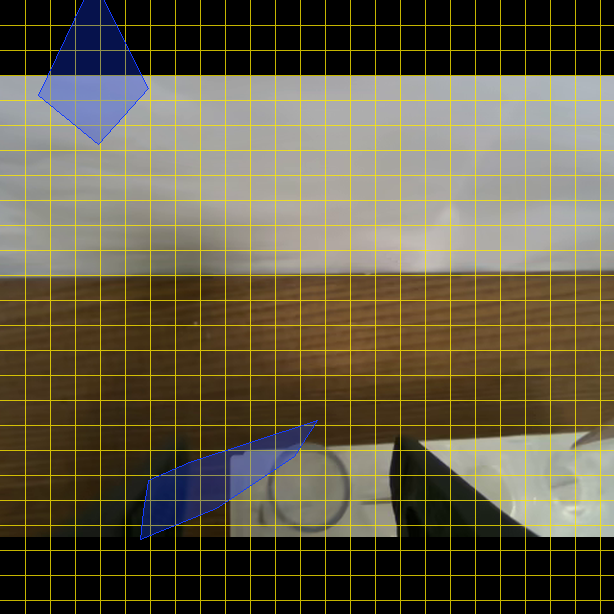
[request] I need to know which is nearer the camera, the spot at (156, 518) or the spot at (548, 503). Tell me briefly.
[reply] The spot at (156, 518), I think.
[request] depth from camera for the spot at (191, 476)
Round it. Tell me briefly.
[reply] Somewhere near 0.20 m.
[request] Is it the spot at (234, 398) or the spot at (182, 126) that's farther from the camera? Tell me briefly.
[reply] Probably the spot at (234, 398).
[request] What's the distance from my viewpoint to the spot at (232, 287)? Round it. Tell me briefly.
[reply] Approximately 0.27 m.
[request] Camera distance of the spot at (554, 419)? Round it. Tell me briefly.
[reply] Close to 0.25 m.
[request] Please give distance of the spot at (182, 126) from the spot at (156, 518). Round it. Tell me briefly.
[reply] It's about 0.17 m.
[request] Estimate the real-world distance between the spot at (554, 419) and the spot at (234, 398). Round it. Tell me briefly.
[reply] approx 0.19 m
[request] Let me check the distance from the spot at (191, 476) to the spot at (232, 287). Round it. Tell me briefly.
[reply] Somewhere around 0.12 m.
